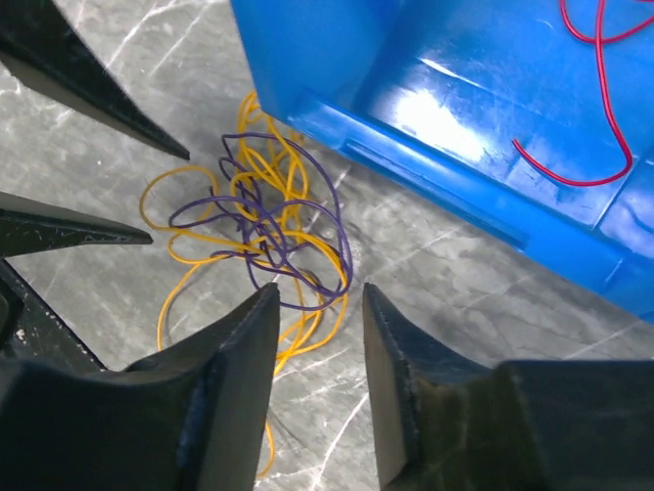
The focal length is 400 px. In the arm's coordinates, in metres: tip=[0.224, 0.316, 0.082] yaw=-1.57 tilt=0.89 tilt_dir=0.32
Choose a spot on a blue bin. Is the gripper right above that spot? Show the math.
Blue bin: at (421, 89)
Spot straight below the gripper: (372, 273)
Offset right in the image ≈ 0.025 m
Offset up in the image ≈ 0.090 m
Image right, in the arm's axes = (cos(yaw), sin(yaw)) = (cos(-1.57), sin(-1.57)) = (0.001, -1.000)
Image up, in the arm's axes = (-sin(yaw), cos(yaw)) = (1.000, 0.001)
Move = offset right × image right + offset up × image up = 0.025 × (0.001, -1.000) + 0.090 × (1.000, 0.001) = (0.090, -0.025) m
Goal = tip + move = (0.224, 0.316) + (0.090, -0.025) = (0.314, 0.291) m
Length of the move = √(0.090² + (-0.025)²) = 0.093 m
Lined up (within 0.02 m)? 0.093 ≥ 0.02, so no
